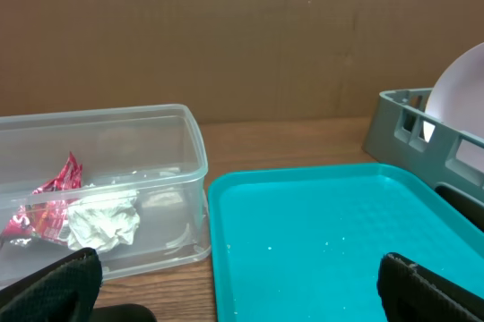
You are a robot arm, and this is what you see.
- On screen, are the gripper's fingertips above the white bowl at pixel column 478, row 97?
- No.
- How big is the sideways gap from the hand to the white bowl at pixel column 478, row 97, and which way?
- 31.1 centimetres right or so.
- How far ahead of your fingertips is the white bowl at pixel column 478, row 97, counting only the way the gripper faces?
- 30.7 centimetres along the approach axis.
